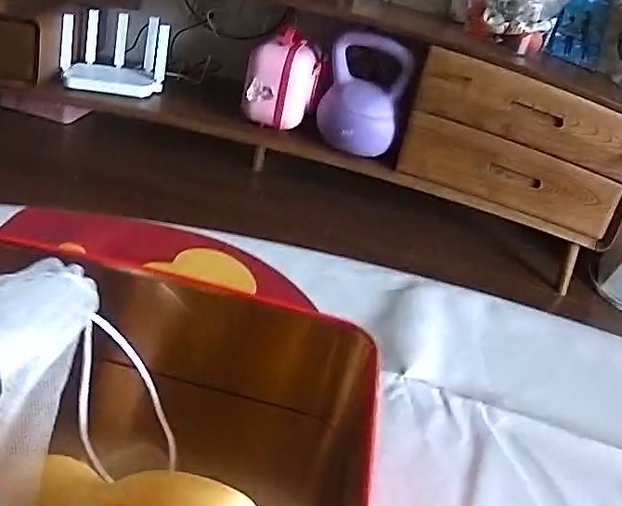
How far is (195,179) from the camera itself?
5.199 ft

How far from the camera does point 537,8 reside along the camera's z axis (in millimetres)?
1372

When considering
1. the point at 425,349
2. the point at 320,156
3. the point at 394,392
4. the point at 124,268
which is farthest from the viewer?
the point at 320,156

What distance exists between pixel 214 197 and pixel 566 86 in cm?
80.4

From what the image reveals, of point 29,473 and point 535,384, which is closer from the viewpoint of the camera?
point 29,473

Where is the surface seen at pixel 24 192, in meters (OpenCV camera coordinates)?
(-0.610, -0.146, 1.406)

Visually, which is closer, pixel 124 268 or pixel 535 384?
pixel 124 268

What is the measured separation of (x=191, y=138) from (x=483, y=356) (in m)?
1.488

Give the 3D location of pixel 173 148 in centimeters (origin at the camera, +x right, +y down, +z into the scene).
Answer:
(-33.6, -26.7, 169.9)

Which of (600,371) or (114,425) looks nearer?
(114,425)

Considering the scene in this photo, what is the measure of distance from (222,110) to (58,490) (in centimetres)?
149.1

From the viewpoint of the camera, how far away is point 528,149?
140.6 centimetres

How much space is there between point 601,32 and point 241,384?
5.191 feet

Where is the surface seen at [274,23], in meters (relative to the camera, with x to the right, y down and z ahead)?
(-0.076, -0.592, 1.714)

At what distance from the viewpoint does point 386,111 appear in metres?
1.450

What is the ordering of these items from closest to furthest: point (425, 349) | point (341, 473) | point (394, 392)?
point (341, 473) → point (394, 392) → point (425, 349)

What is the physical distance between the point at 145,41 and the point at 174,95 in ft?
0.555

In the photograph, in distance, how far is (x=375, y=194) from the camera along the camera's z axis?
171.4cm

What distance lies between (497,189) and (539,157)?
0.121 metres

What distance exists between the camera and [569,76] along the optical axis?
4.634 feet

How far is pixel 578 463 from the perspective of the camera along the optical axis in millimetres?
318

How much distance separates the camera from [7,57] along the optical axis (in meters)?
1.464

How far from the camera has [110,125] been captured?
5.722ft
